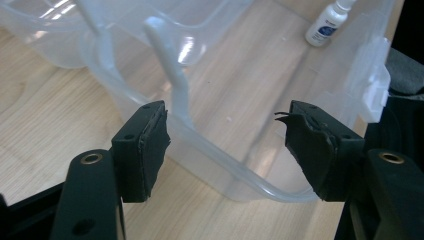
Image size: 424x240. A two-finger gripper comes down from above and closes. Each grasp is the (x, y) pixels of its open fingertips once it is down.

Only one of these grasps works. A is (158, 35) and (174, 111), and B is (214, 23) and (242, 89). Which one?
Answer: A

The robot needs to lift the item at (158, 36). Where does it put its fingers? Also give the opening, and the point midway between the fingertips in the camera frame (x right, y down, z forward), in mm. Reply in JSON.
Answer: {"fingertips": [[148, 88], [179, 55]], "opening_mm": 29, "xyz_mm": [-26, -27, 122]}

